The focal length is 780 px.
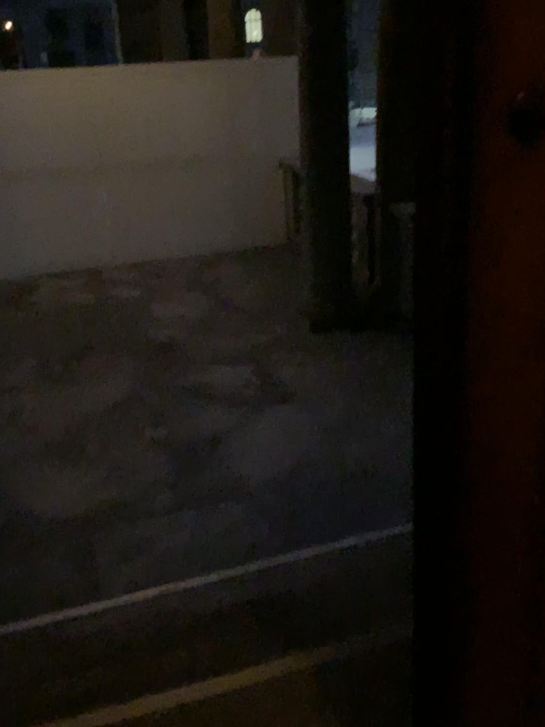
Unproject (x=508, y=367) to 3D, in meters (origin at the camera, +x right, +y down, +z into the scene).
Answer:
(0.35, 0.01, 1.14)

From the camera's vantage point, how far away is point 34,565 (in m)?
3.81

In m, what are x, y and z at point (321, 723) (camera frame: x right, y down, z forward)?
(0.12, 0.85, 1.90)

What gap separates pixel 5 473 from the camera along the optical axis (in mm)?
4670

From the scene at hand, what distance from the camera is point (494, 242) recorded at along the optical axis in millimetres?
1054

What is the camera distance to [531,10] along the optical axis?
0.95m

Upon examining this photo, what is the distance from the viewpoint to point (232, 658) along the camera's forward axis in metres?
2.23

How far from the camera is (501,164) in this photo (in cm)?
101

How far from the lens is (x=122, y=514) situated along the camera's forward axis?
419 cm

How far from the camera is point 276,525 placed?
3984mm

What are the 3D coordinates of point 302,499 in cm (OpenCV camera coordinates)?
(16, 72, 421)

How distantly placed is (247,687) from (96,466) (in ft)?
9.35

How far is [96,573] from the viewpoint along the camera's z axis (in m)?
3.71
